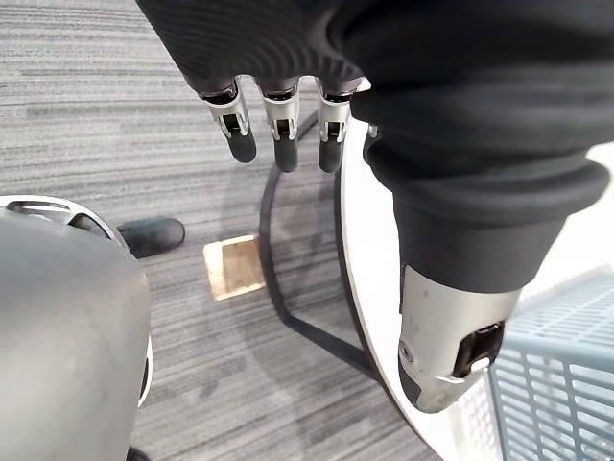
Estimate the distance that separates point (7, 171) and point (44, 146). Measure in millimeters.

69 millimeters

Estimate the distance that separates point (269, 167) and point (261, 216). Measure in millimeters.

108 millimeters

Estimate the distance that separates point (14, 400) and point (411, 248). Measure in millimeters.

151 millimeters

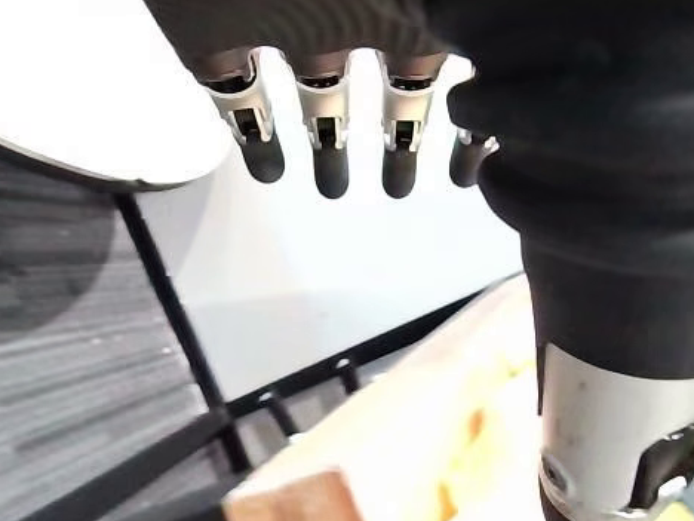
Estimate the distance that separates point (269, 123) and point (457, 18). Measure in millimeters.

106 millimeters

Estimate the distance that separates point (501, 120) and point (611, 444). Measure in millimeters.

68 millimeters

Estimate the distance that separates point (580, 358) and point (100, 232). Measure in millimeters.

1009 millimeters

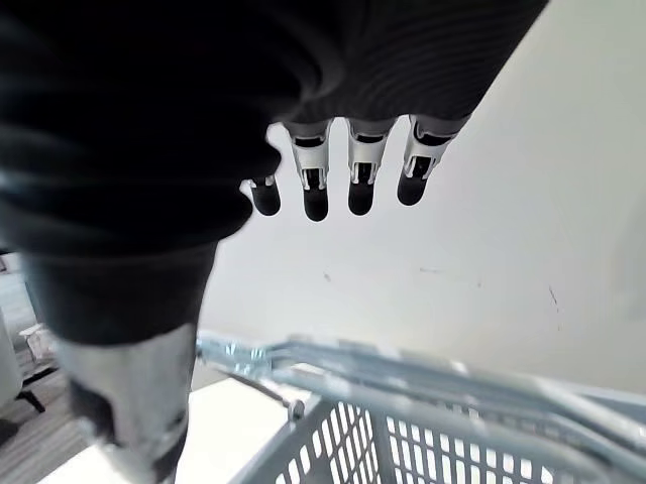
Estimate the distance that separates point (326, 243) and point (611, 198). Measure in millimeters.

381 millimeters

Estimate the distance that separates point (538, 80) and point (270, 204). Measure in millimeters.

376 millimeters

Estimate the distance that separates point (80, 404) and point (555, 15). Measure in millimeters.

502 millimeters

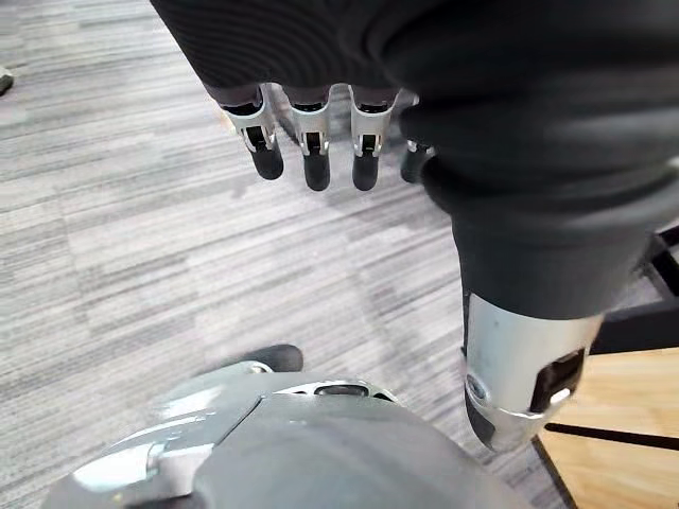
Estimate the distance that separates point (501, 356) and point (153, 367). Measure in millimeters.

594 millimeters

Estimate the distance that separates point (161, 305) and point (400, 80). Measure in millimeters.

621 millimeters

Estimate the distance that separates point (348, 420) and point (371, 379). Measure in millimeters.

457 millimeters

